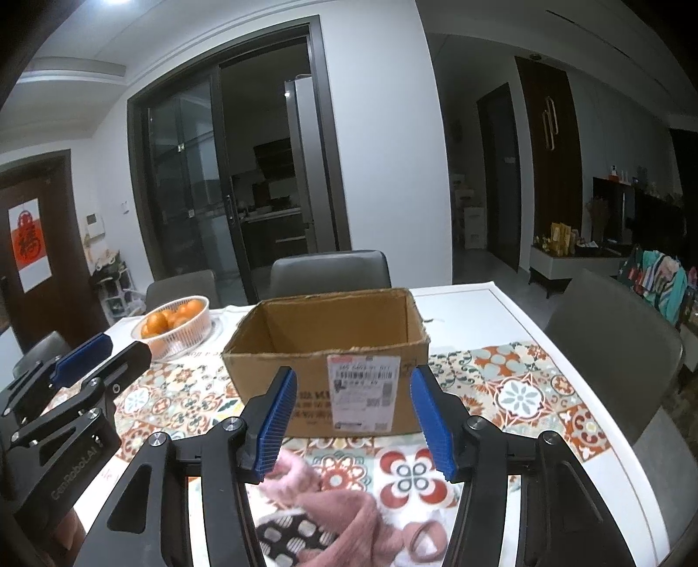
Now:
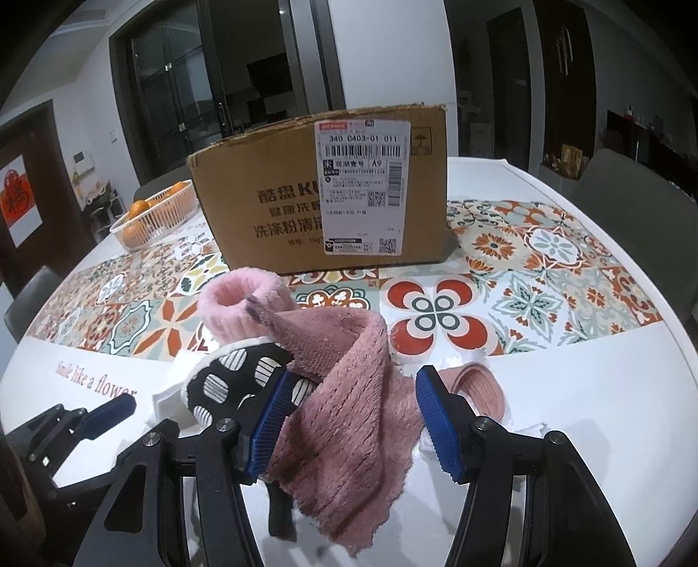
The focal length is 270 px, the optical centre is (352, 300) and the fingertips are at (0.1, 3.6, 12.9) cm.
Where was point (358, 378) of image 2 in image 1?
[358, 536]
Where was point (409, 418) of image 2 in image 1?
[387, 551]
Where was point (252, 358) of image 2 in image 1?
[296, 521]
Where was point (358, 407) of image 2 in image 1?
[358, 550]
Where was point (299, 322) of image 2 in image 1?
[322, 505]
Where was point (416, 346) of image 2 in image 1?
[397, 503]
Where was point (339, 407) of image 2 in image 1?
[349, 550]
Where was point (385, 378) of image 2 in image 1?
[375, 531]
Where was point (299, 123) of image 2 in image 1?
[315, 353]
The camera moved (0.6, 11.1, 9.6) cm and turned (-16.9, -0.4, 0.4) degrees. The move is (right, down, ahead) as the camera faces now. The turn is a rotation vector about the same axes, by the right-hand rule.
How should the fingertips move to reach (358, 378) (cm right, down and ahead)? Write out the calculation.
Same point in image 1: (358, 536)
Lens distortion: too large to triangulate
Depth ≈ 12.5 cm
Right of the camera = (x − centre x) × depth ÷ focal length = (358 − 352) × 12.5 ÷ 270 = 0.3 cm
Down from the camera = (y − centre y) × depth ÷ focal length = (378 − 300) × 12.5 ÷ 270 = 3.6 cm
Offset = (right, down, depth) − fingertips = (0.3, 3.6, 12.5) − (0.1, 3.6, 12.9) = (0.2, 0.0, -0.4) cm
Between the fingers? yes
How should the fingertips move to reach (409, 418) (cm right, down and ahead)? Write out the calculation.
Same point in image 1: (387, 551)
Lens distortion: too large to triangulate
Depth ≈ 12.9 cm
Right of the camera ≈ 2.9 cm
Down from the camera ≈ 6.2 cm
Offset = (right, down, depth) − fingertips = (2.9, 6.2, 12.9) − (0.1, 3.6, 12.9) = (2.8, 2.6, 0.0) cm
Between the fingers? no
